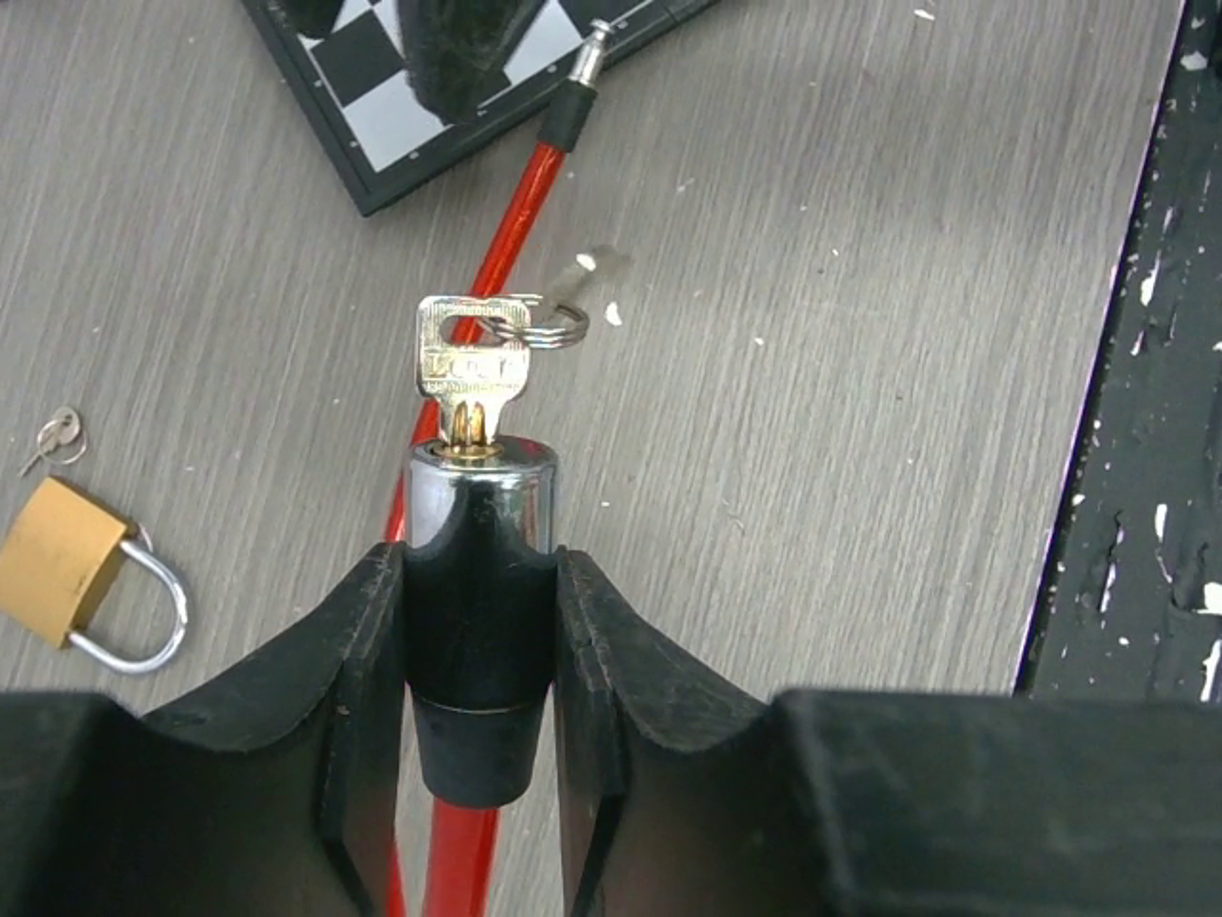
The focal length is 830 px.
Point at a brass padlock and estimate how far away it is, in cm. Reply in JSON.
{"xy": [69, 543], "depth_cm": 38.0}
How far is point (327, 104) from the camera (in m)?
0.38
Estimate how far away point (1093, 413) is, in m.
0.33
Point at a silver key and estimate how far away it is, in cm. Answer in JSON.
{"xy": [468, 373], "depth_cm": 12.8}
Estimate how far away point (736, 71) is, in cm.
36.5
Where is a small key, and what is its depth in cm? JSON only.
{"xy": [63, 428], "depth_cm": 40.4}
